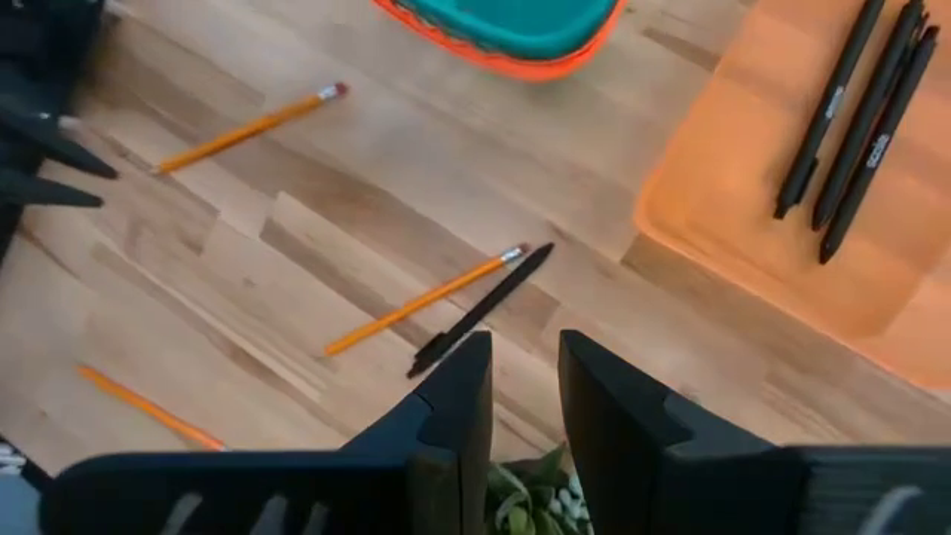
The approach depth from the fingertips to the orange tray at (773, 223) is about 0.201 m.
Relative to the jaws, the side-to-side position of the pen at (479, 311) is 0.015 m to the left.
To bring the tool in line with the orange tray at (773, 223), nudge it right.
